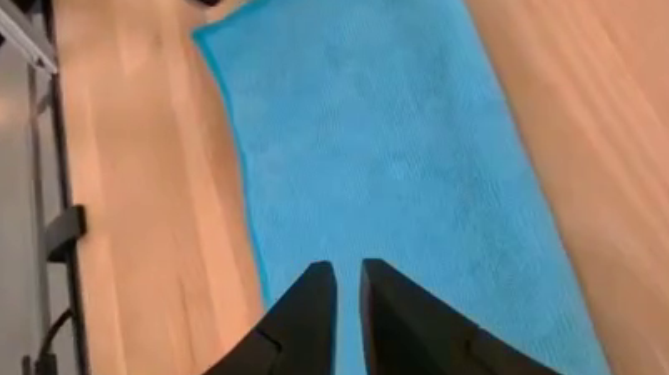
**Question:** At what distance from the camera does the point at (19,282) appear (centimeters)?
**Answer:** 222.0

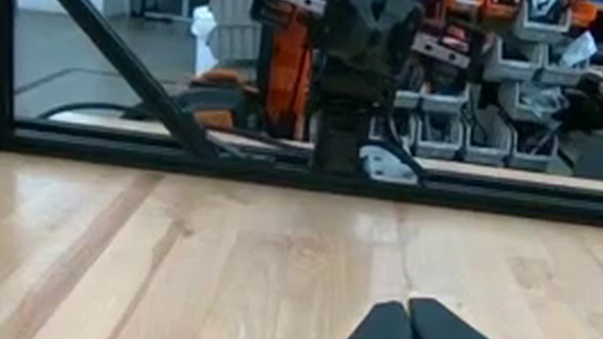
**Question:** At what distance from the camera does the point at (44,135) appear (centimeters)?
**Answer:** 78.7

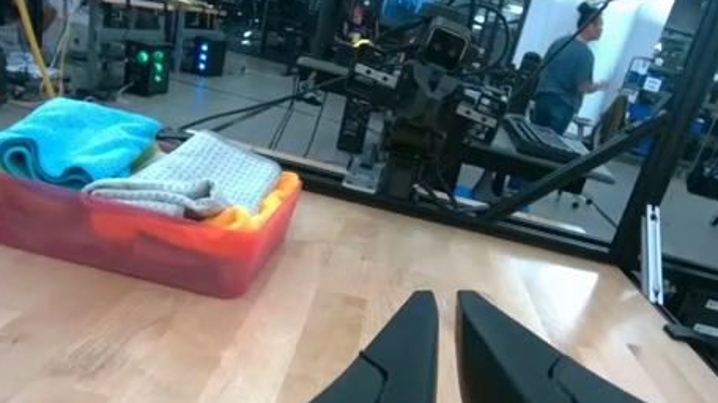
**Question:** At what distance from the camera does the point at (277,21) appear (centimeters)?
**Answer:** 488.0

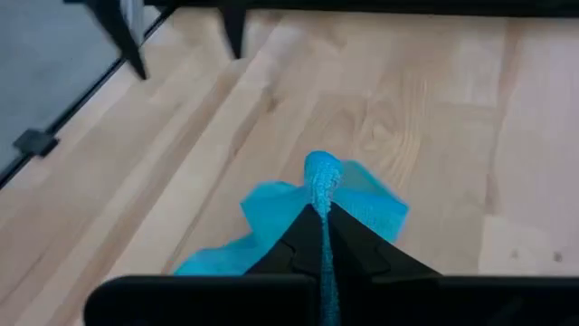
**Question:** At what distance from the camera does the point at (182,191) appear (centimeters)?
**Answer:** 24.7

